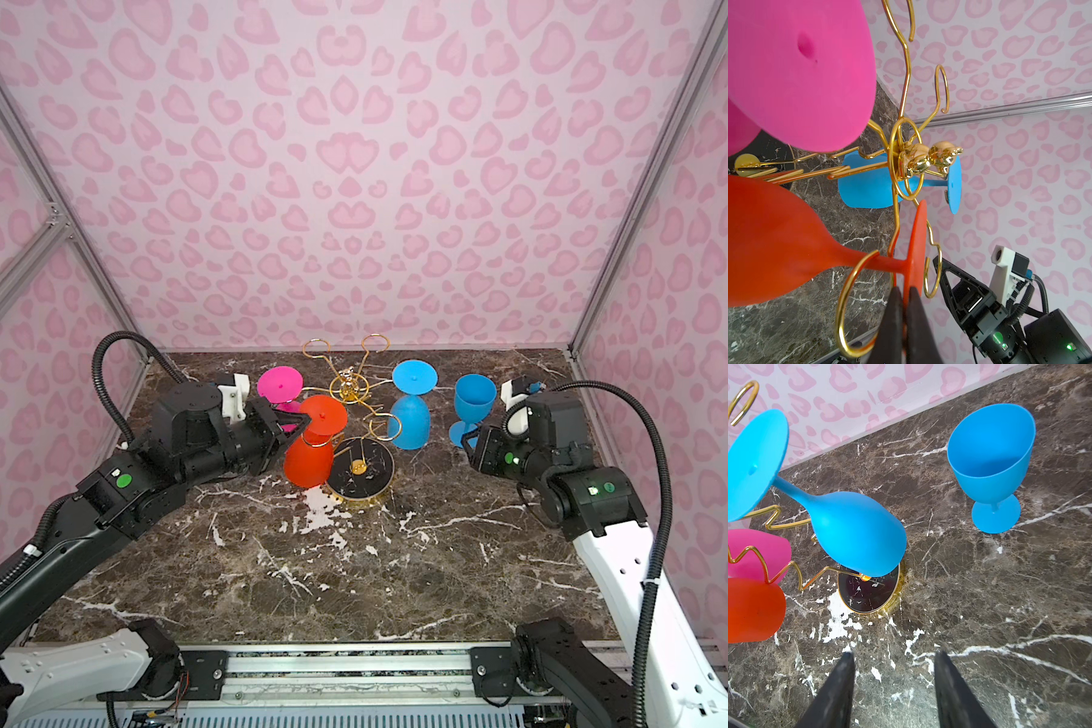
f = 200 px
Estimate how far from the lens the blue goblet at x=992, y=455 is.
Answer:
Roughly 11.2 inches.
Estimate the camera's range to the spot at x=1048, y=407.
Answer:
Roughly 15.0 inches.
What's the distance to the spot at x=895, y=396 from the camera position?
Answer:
Roughly 20.1 inches.
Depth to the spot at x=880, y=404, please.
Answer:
Roughly 20.8 inches.
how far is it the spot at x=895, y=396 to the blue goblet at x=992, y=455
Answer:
Roughly 14.2 inches.
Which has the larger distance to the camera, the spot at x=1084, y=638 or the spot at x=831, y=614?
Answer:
The spot at x=831, y=614.
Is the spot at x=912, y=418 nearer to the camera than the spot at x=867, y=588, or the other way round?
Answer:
The spot at x=867, y=588.
